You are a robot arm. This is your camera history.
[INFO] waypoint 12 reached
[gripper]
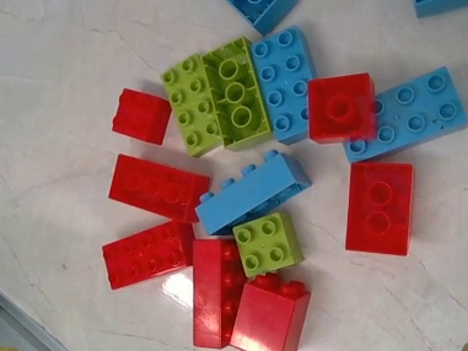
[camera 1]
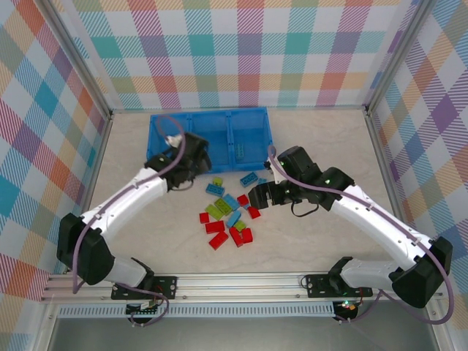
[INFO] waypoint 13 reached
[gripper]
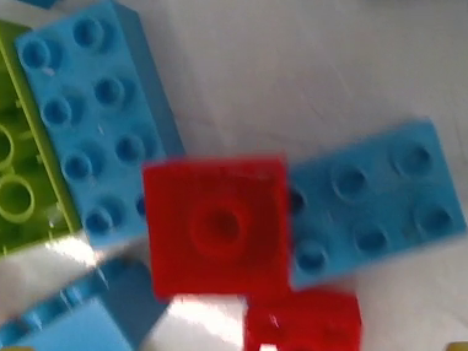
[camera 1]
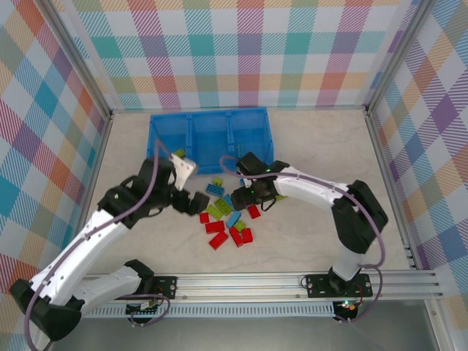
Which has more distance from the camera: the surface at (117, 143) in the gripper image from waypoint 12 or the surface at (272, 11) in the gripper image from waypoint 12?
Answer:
The surface at (117, 143) in the gripper image from waypoint 12.
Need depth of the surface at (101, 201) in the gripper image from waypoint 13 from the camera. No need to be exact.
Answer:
5 inches.
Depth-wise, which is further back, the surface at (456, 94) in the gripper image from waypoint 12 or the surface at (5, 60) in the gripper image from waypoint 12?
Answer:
The surface at (5, 60) in the gripper image from waypoint 12.
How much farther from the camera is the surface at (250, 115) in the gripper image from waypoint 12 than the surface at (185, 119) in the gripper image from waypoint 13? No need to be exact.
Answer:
6 inches.
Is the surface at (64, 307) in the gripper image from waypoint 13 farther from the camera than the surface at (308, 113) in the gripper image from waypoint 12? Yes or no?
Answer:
No.
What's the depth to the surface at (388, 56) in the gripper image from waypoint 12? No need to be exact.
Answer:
11 inches.
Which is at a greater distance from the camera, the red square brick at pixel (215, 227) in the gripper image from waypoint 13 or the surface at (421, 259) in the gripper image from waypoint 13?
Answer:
The surface at (421, 259) in the gripper image from waypoint 13.
